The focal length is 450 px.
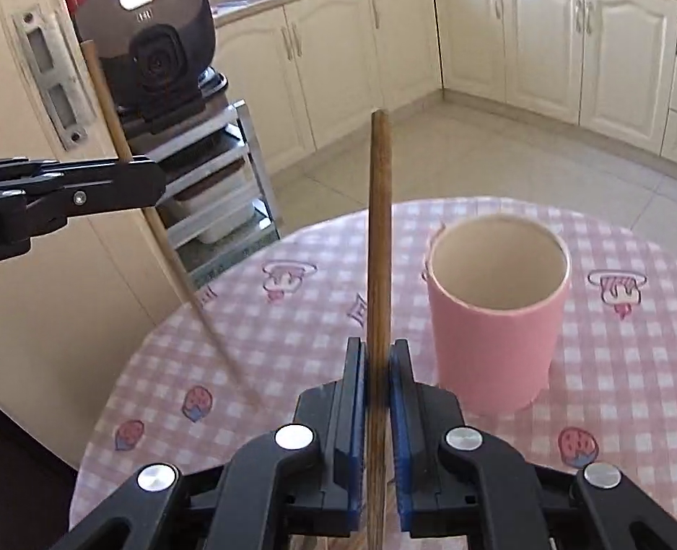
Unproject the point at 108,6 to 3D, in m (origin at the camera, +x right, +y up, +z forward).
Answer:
(-0.436, 0.478, 0.631)

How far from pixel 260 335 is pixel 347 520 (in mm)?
307

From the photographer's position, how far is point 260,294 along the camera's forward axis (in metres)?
0.41

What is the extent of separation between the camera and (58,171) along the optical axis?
0.14m

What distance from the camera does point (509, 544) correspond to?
0.05 metres

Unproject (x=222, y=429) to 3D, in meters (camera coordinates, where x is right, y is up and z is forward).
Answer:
(-0.086, -0.114, 0.310)

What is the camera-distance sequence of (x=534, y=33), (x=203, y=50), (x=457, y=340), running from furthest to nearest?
(x=534, y=33) > (x=203, y=50) > (x=457, y=340)

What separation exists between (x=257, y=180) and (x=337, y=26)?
1016 millimetres

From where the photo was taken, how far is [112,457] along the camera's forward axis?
0.995 ft

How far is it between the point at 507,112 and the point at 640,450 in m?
2.07

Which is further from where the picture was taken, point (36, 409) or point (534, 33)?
point (534, 33)

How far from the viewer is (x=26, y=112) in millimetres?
307

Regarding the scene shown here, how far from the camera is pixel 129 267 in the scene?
0.46 meters

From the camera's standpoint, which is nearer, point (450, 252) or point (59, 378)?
point (450, 252)

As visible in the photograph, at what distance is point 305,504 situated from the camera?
7.0cm

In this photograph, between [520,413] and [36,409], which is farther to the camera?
[36,409]

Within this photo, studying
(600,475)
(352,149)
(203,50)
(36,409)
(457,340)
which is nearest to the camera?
(600,475)

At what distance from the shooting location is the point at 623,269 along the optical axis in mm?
332

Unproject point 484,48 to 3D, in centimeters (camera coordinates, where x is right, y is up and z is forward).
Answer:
(68.5, 107.1, 184.5)

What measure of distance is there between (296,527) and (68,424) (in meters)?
0.55

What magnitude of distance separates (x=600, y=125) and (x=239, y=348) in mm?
1860

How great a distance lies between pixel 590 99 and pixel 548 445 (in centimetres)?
182.2

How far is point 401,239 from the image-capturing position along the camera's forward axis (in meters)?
0.42
